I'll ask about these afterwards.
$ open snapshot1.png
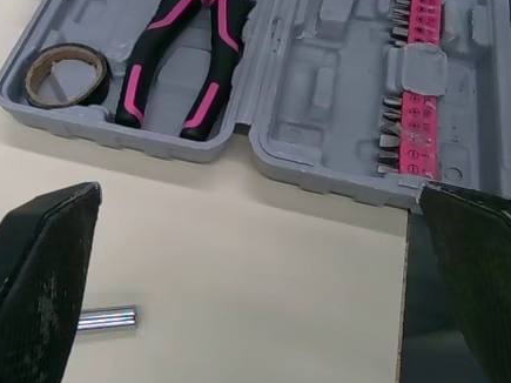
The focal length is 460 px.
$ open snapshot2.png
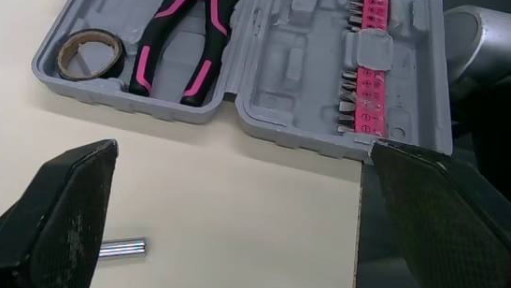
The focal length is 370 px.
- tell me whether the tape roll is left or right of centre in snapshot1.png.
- Left
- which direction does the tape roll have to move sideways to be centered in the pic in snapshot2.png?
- Right
